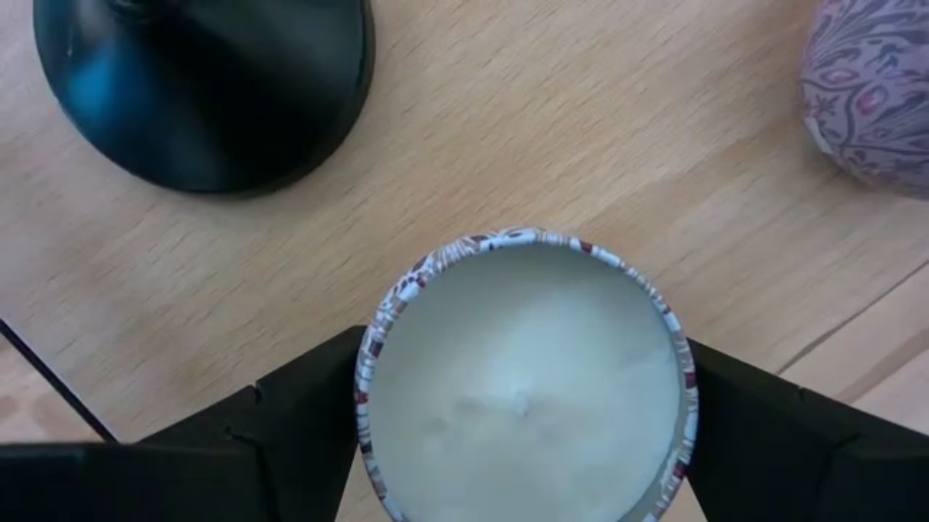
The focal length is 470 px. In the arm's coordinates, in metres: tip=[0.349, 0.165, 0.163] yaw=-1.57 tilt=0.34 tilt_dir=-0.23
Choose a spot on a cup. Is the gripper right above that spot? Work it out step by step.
Cup: at (527, 377)
Where the gripper would land: (512, 347)
Gap right in the image ≈ -0.001 m
Gap up in the image ≈ -0.001 m
Image right, in the arm's axes = (cos(yaw), sin(yaw)) = (cos(-1.57), sin(-1.57)) = (0.001, -1.000)
Image up, in the arm's axes = (-sin(yaw), cos(yaw)) = (1.000, 0.001)
Move = gap right × image right + gap up × image up = -0.001 × (0.001, -1.000) + (-0.001) × (1.000, 0.001) = (-0.001, 0.001) m
Target = tip + move = (0.349, 0.165) + (-0.001, 0.001) = (0.348, 0.166) m
Length of the move = √((-0.001)² + 0.001²) = 0.001 m
Lined up (within 0.02 m)? 0.001 < 0.02, so yes
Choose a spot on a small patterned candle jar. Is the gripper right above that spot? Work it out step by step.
Small patterned candle jar: at (865, 57)
Where the gripper would land: (512, 347)
Gap right in the image ≈ 0.068 m
Gap up in the image ≈ 0.061 m
Image right, in the arm's axes = (cos(yaw), sin(yaw)) = (cos(-1.57), sin(-1.57)) = (0.001, -1.000)
Image up, in the arm's axes = (-sin(yaw), cos(yaw)) = (1.000, 0.001)
Move = gap right × image right + gap up × image up = 0.068 × (0.001, -1.000) + 0.061 × (1.000, 0.001) = (0.061, -0.068) m
Target = tip + move = (0.349, 0.165) + (0.061, -0.068) = (0.410, 0.097) m
Length of the move = √(0.061² + (-0.068)²) = 0.091 m
Lined up (within 0.02 m)? 0.091 ≥ 0.02, so no
